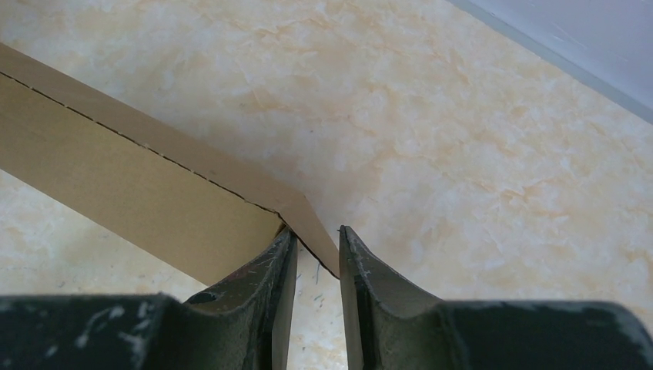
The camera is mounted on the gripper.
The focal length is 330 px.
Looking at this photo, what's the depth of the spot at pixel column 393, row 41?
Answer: 411 millimetres
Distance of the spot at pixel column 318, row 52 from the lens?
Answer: 405 millimetres
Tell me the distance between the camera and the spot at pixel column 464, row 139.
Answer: 390 millimetres
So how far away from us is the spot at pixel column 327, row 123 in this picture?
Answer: 389 millimetres
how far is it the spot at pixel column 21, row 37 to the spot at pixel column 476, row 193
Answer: 571 millimetres
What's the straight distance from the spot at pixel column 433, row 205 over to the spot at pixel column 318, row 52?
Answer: 228 millimetres
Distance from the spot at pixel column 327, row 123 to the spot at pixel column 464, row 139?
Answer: 162 millimetres
